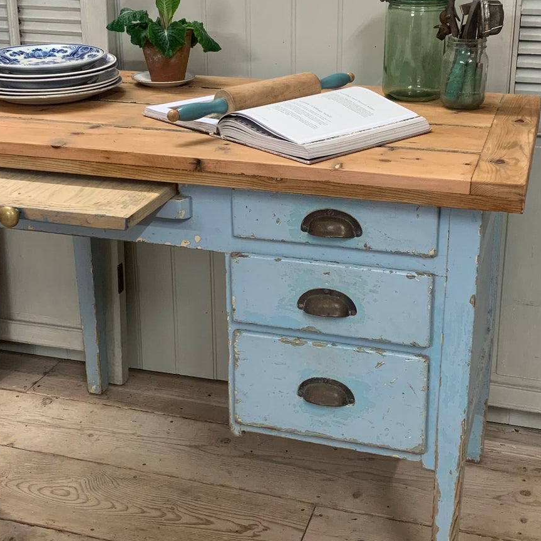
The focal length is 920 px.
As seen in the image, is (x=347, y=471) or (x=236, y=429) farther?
(x=347, y=471)

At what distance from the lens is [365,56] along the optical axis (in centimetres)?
225

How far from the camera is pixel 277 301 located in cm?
171

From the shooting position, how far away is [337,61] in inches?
89.3

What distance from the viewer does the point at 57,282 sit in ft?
8.83

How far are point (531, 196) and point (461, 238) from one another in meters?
0.75

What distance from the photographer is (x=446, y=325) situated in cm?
162

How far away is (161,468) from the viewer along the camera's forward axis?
232cm

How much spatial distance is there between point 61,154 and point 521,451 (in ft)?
4.60

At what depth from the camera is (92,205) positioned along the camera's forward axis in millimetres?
1576

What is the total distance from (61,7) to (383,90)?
920 mm

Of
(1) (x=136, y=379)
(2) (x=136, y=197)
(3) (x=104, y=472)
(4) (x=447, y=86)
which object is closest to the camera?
(2) (x=136, y=197)

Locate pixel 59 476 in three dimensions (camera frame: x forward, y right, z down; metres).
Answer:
(2.29, -0.52, 0.50)

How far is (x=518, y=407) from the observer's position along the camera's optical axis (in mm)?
2420

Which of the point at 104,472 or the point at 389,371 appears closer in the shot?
the point at 389,371

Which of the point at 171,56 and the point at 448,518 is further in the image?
the point at 171,56

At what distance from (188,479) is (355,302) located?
84cm

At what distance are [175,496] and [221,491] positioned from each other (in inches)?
4.4

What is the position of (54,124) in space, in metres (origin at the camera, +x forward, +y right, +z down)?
(1.86, -0.44, -0.30)

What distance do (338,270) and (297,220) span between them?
11 centimetres

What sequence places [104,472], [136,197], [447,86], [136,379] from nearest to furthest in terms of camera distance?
[136,197], [447,86], [104,472], [136,379]

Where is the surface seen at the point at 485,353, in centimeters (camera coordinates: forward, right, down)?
(218, 50, 19)

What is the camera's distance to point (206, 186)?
1.69 metres
